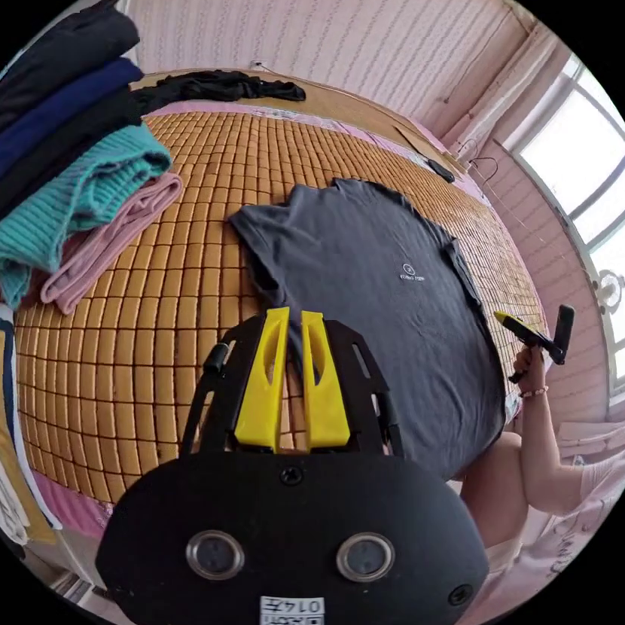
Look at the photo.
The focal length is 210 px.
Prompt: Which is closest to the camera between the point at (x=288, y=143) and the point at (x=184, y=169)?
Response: The point at (x=184, y=169).

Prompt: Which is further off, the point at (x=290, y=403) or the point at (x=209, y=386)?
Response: The point at (x=290, y=403).

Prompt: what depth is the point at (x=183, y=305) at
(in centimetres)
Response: Approx. 20.1 centimetres.

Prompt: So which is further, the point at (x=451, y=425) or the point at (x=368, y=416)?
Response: The point at (x=451, y=425).

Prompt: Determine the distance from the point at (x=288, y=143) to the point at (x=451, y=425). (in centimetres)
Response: Approx. 63.9 centimetres.

